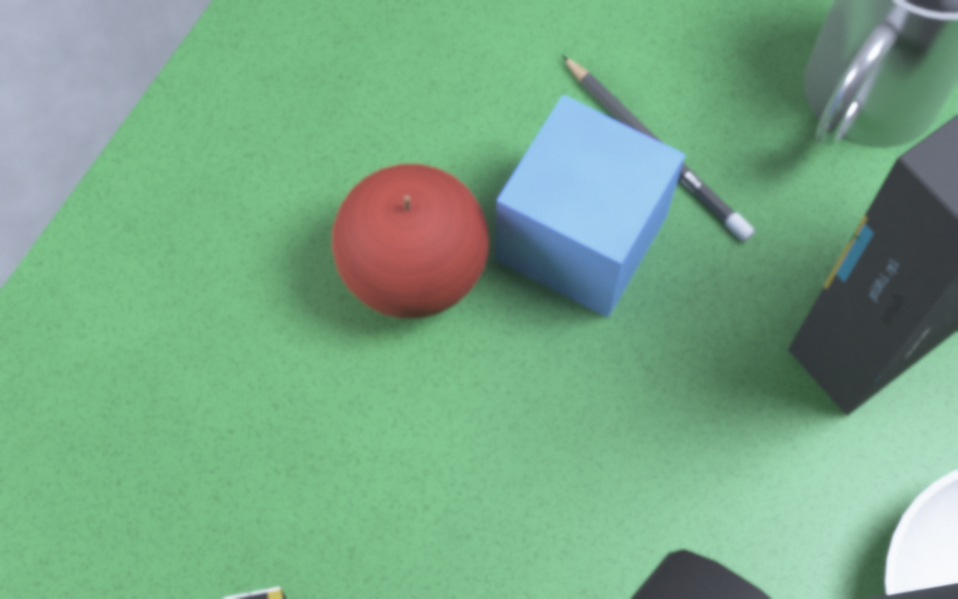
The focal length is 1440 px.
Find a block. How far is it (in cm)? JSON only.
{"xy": [585, 205], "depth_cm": 62.6}
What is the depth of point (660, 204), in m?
0.643
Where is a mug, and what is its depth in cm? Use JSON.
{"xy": [897, 78], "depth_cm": 65.1}
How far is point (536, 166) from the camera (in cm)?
63.3
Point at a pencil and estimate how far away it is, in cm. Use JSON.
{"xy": [685, 171], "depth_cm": 69.3}
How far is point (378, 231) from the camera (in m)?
0.618
